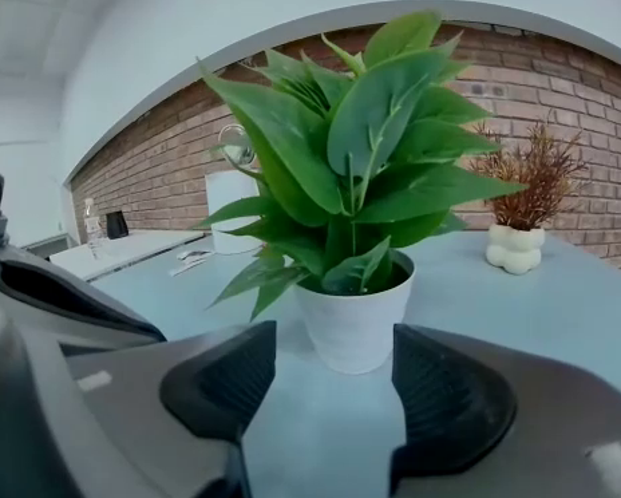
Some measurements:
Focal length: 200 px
The camera depth at the surface at x=329, y=391 is 15.2 cm.
Along the camera's viewing axis, the surface at x=181, y=63 is 52.4 cm out.
The surface at x=449, y=276 sits 28.6 cm from the camera.
Measured in 3D, the distance from the surface at x=329, y=391 to the surface at x=449, y=276 is 25.9 cm.
The camera is separated from the surface at x=415, y=350 by 6.7 cm.
From where the picture was taken, the surface at x=442, y=316 is about 20.8 cm away.
